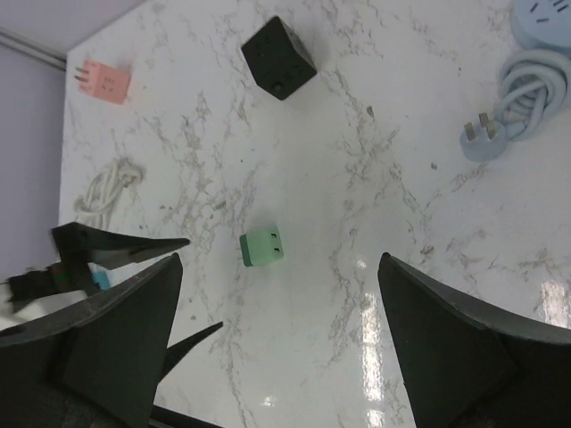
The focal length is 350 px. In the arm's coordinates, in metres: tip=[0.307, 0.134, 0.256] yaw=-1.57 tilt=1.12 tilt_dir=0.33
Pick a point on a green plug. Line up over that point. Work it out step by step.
Green plug: at (260, 245)
Going straight down, the gripper lands at: (415, 265)
Offset right in the image: about -0.171 m
Offset up in the image: about 0.026 m
Image right, in the arm's axes = (cos(yaw), sin(yaw)) = (cos(-1.57), sin(-1.57)) = (0.001, -1.000)
Image up, in the arm's axes = (-sin(yaw), cos(yaw)) = (1.000, 0.001)
Move = offset right * image right + offset up * image up = -0.171 * (0.001, -1.000) + 0.026 * (1.000, 0.001) = (0.026, 0.171) m
Goal = tip + move = (0.307, 0.134) + (0.026, 0.171) = (0.333, 0.305) m
Length of the move = sqrt(0.026^2 + 0.171^2) = 0.173 m
Lined up before moving (within 0.02 m)? 0.173 >= 0.02, so no
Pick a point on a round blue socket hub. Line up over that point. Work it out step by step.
Round blue socket hub: at (540, 21)
Going straight down, the gripper lands at: (415, 265)
Offset right in the image: about 0.119 m
Offset up in the image: about 0.195 m
Image right, in the arm's axes = (cos(yaw), sin(yaw)) = (cos(-1.57), sin(-1.57)) = (0.001, -1.000)
Image up, in the arm's axes = (-sin(yaw), cos(yaw)) = (1.000, 0.001)
Move = offset right * image right + offset up * image up = 0.119 * (0.001, -1.000) + 0.195 * (1.000, 0.001) = (0.195, -0.119) m
Goal = tip + move = (0.307, 0.134) + (0.195, -0.119) = (0.502, 0.015) m
Length of the move = sqrt(0.195^2 + (-0.119)^2) = 0.228 m
Lined up before moving (within 0.02 m)? 0.228 >= 0.02, so no
